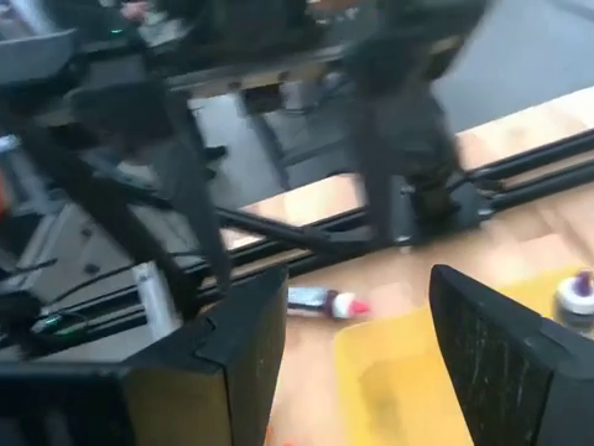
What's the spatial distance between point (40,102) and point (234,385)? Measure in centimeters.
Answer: 13.9 centimeters
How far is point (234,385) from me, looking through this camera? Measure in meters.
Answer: 0.064 meters
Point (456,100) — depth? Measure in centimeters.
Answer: 226.8 centimeters
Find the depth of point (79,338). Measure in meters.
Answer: 0.616 meters
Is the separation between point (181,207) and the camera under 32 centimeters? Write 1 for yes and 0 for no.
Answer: 1
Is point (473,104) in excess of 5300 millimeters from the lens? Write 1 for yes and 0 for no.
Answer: 0
